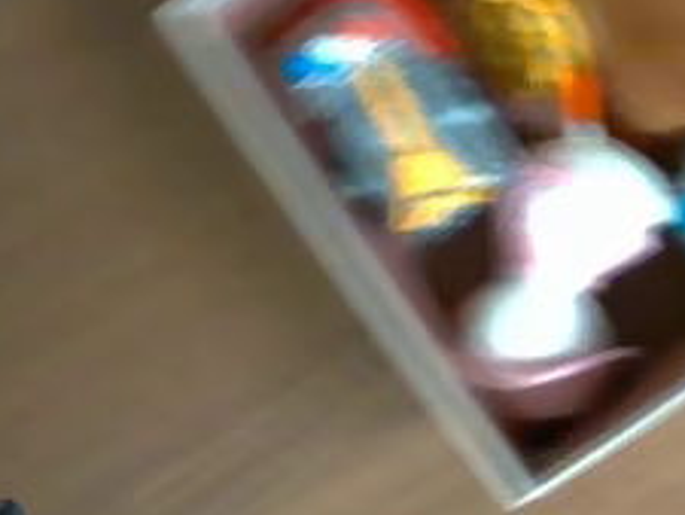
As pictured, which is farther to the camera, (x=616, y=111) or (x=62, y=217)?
(x=62, y=217)

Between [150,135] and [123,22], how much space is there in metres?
0.047

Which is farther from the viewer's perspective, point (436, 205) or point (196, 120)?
point (196, 120)

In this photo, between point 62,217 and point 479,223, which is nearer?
point 479,223

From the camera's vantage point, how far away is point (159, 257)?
1.396ft

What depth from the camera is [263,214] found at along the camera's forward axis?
41.5cm

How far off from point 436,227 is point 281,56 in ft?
0.253

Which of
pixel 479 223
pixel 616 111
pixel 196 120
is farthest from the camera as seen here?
pixel 196 120

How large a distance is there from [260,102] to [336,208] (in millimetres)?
43

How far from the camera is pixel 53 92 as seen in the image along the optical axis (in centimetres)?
43.1

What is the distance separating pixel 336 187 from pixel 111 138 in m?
0.131

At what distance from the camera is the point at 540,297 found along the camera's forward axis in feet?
1.133

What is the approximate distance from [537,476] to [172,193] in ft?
0.646

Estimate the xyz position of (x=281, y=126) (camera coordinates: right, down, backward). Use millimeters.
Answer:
(-19, -43, -330)

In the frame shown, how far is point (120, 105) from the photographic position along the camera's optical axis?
425 mm

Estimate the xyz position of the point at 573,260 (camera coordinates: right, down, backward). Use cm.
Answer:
(8.2, 0.1, -34.2)

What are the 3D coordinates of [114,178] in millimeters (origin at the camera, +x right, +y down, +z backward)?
(-91, -33, -427)

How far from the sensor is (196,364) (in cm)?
42.5

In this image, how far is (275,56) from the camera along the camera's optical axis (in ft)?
1.133

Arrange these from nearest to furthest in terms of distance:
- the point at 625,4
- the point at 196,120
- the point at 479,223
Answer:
1. the point at 625,4
2. the point at 479,223
3. the point at 196,120

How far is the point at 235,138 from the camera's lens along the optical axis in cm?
41.5

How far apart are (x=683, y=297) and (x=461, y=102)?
0.404ft

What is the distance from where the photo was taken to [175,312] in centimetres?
42.6
